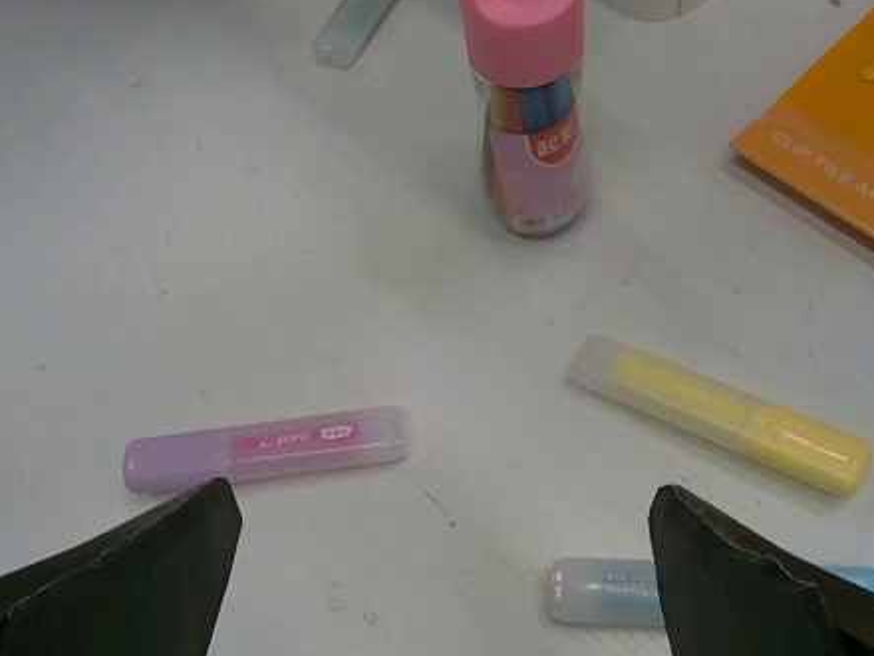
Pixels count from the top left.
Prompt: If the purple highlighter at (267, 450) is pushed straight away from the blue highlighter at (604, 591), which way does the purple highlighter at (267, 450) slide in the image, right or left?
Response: left

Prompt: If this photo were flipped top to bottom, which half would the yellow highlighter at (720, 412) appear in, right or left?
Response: right

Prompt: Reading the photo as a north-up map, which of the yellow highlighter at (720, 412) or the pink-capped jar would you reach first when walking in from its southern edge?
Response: the yellow highlighter

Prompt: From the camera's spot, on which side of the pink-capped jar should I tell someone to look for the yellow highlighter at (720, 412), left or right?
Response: right

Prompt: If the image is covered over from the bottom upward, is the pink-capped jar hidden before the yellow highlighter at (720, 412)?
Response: no

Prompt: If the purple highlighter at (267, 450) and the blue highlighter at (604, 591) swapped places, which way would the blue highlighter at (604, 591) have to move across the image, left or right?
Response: left

